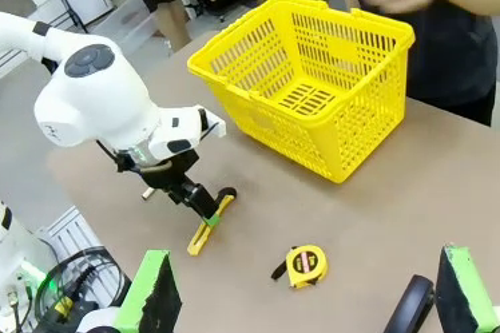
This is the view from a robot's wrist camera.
Judging by the image, how wide do you think the round tape measure is? Tell me briefly.

Something like 6.5 cm.

Distance of the round tape measure from the lens? Tell me briefly.

68.4 cm.

Need the farther of the black stapler and the yellow basket from the camera. Tell me briefly.

The yellow basket is the more distant one.

Between the round tape measure at (302, 266) and the black stapler at (405, 317), what's the distance? Tell me briefly.

About 18.5 cm, straight-line.

